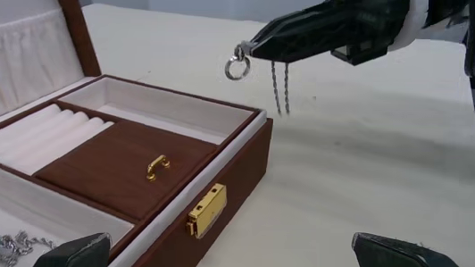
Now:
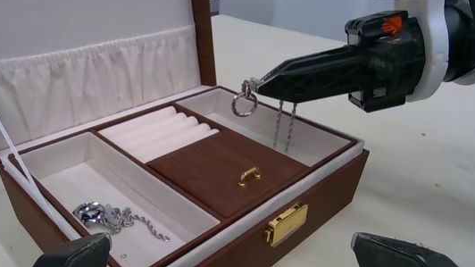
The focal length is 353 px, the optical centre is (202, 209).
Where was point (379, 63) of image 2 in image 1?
moved
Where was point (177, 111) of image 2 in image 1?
[61, 108]
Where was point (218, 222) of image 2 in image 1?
[132, 226]
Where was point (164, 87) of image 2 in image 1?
[42, 83]
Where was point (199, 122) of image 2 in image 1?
[89, 117]
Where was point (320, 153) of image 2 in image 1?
[225, 128]
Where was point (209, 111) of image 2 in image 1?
[99, 103]
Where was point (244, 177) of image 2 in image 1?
[151, 168]
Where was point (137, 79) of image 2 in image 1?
[4, 78]
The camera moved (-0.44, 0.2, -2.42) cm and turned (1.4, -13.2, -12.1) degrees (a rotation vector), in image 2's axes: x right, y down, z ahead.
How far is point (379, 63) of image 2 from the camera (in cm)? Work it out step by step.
Match in image 1: it moved, so can't triangulate
Depth ≈ 22.4 cm
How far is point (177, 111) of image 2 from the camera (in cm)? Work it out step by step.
Match in image 1: (61, 108)
Lens distortion: small
Without the rotation = (61, 108) rotated by (-1.4, 13.2, 12.1) degrees = (170, 105)
Parallax in x = 170 - 177 = -7 px, too small to triangulate
Depth ≈ 31.2 cm
